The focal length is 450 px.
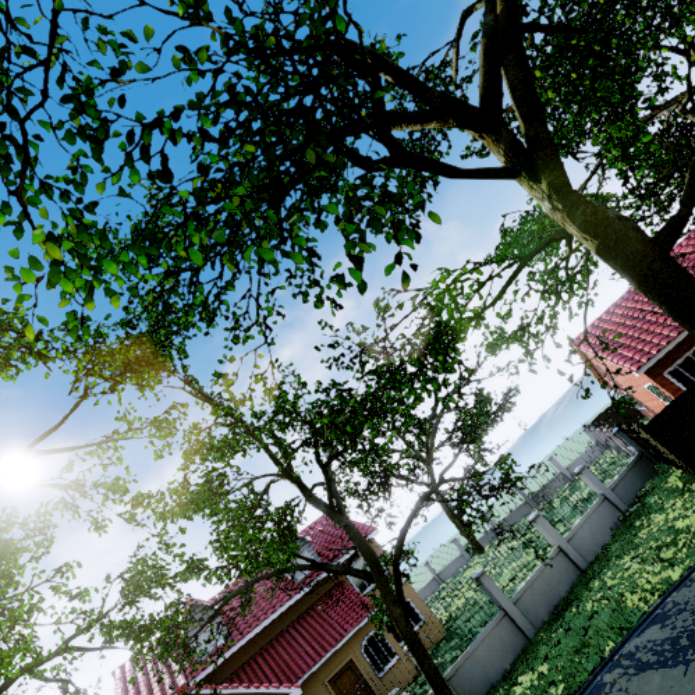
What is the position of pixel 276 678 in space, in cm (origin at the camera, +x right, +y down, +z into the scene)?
(-335, 1535, 2010)

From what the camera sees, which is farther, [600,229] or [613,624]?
[613,624]

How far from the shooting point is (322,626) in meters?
22.2

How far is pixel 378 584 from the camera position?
1329 cm

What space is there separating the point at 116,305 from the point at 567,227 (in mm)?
4828

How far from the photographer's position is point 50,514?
14.2 meters

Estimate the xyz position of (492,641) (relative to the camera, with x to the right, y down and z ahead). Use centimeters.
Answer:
(486, 1003, 1545)

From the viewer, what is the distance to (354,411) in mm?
13930

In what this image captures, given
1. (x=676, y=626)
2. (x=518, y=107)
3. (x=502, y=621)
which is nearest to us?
(x=518, y=107)

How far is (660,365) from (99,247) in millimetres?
24240

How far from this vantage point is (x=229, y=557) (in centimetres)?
1243

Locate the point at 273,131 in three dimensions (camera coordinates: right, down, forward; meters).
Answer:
(-0.88, -2.50, 5.17)

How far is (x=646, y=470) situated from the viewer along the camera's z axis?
70.7ft

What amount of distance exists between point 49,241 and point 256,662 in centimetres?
2469

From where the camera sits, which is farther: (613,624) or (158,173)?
(613,624)

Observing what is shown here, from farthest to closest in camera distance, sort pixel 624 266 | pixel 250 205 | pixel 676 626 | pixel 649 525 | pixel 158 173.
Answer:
pixel 649 525
pixel 676 626
pixel 624 266
pixel 158 173
pixel 250 205

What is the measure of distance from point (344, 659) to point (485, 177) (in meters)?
22.7

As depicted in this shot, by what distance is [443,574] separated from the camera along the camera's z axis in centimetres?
4185

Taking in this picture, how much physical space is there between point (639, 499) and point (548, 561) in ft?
18.8

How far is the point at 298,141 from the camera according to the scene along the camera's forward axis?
4462 millimetres

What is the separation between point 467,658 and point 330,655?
867 centimetres

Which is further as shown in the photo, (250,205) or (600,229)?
(600,229)

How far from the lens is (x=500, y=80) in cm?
640
